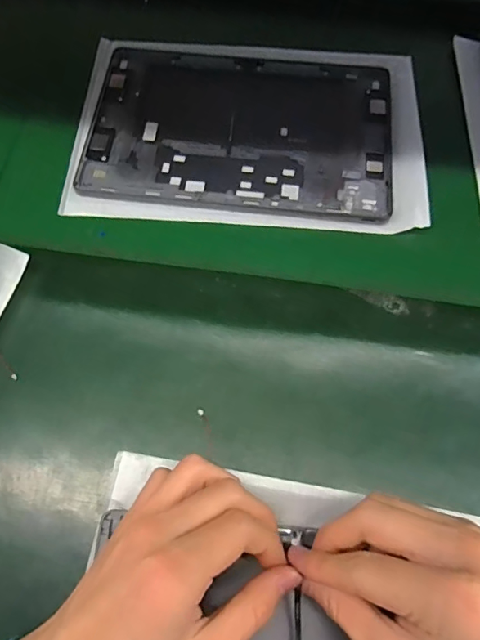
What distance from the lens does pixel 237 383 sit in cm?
31.5

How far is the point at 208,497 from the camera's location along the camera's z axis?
9.37 inches

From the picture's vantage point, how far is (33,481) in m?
0.290

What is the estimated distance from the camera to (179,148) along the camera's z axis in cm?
40.3

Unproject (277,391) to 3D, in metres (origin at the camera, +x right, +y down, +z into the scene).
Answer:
(0.025, 0.048, 0.315)

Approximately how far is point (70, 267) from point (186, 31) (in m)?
0.446

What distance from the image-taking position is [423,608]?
190mm

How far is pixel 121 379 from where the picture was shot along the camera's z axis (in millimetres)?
312

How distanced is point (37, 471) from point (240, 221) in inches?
9.10

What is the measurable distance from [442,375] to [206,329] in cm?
16.3

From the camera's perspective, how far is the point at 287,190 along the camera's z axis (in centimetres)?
38.7

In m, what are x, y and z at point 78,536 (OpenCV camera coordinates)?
(-0.098, 0.131, 0.277)

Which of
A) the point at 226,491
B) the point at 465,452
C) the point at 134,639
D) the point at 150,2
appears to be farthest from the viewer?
the point at 150,2

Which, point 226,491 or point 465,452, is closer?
point 226,491

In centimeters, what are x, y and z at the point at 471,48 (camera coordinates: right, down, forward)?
(21.5, -25.3, 45.3)

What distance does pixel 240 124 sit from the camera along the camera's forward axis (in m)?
0.412

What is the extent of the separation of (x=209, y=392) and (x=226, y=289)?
0.076 metres

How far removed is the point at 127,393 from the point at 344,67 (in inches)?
13.98

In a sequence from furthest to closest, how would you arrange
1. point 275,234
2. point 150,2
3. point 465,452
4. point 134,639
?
point 150,2, point 275,234, point 465,452, point 134,639

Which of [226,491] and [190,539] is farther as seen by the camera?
[226,491]

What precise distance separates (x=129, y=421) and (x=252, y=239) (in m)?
0.164

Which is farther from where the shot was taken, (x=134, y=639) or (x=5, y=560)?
(x=5, y=560)

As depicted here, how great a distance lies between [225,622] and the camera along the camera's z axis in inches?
8.54
